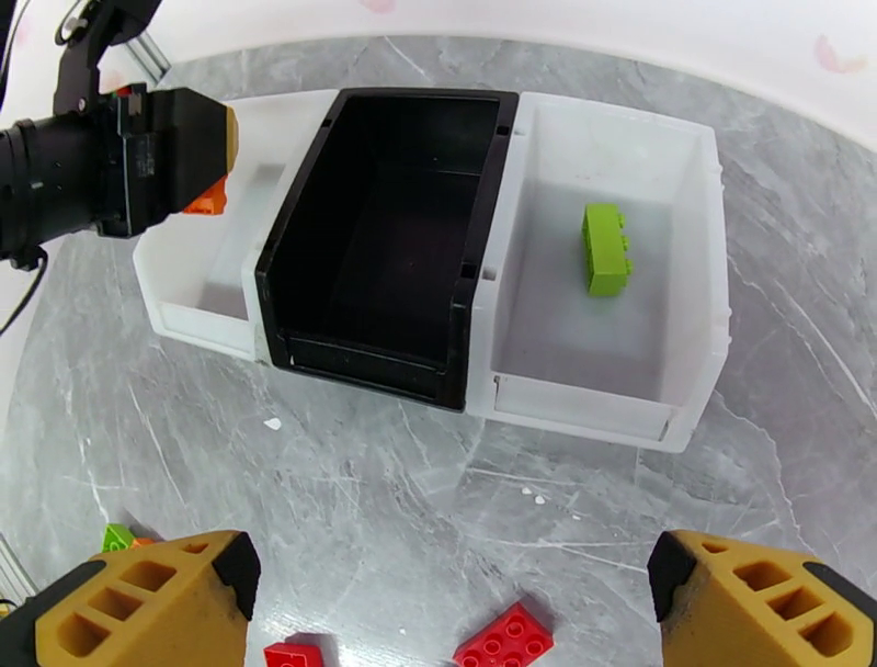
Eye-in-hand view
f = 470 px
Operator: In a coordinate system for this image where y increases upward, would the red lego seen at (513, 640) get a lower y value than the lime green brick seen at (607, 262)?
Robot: yes
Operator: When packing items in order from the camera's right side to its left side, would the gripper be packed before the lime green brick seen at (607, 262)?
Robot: no
